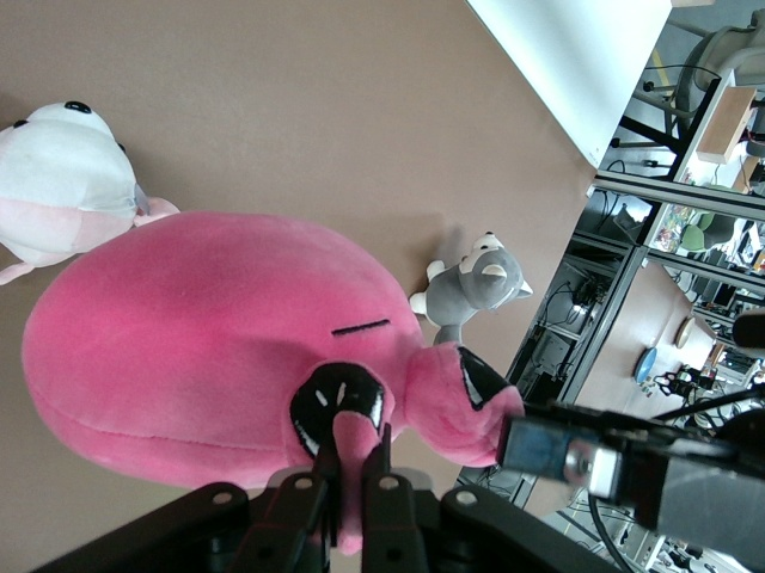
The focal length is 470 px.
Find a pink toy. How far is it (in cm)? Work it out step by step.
Location: (193, 364)
Endpoints: (49, 289), (496, 446)
Apparent size = sqrt((496 - 49)**2 + (446 - 289)**2) = 474 px
Real size ~ 18.2 cm
Depth = focal length * real size / apparent size = 470 * 18.2 / 474 = 18.0 cm
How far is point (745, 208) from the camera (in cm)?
95.5
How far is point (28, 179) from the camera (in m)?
0.303
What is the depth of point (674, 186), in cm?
108.1
